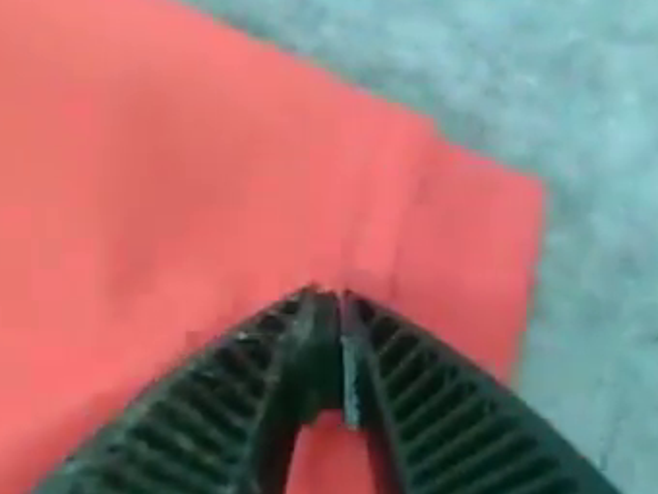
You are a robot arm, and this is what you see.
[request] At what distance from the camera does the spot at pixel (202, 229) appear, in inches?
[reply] 5.5 in
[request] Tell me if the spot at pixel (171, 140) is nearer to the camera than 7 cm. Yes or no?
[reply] no
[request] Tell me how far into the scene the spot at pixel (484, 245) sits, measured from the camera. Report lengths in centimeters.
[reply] 14.4 cm
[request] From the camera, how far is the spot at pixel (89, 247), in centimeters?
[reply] 13.9 cm
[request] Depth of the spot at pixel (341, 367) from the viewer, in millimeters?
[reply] 128 mm
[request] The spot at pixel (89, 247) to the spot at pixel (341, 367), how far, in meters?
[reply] 0.044 m
